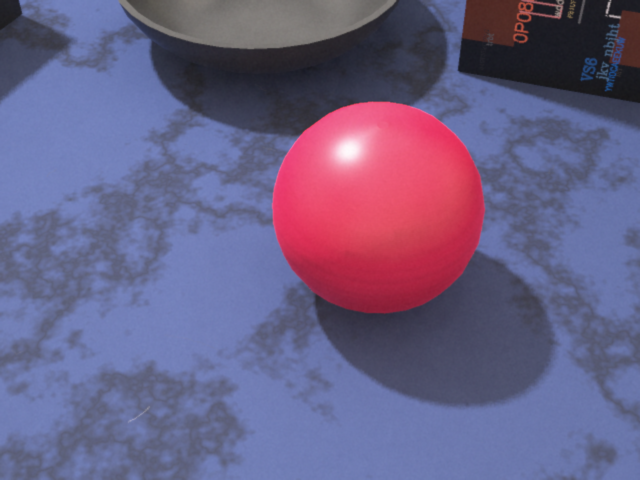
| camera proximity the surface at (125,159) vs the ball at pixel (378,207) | ball at pixel (378,207) |
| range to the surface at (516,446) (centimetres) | 28.3 |
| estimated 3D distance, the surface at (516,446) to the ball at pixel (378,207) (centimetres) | 8.2 |
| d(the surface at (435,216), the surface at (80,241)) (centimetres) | 13.6 |
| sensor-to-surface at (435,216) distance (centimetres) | 27.6 |
